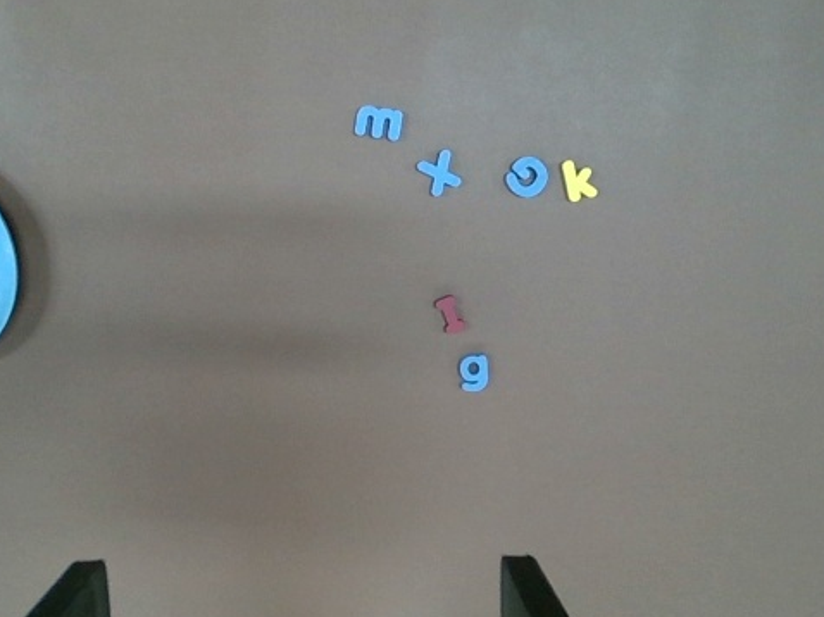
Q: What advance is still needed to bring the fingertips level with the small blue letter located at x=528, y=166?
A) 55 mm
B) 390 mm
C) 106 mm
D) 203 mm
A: B
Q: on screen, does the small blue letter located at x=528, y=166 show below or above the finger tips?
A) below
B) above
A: B
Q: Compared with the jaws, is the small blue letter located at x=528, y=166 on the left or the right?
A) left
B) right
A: B
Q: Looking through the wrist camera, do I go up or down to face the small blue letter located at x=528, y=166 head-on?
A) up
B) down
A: A
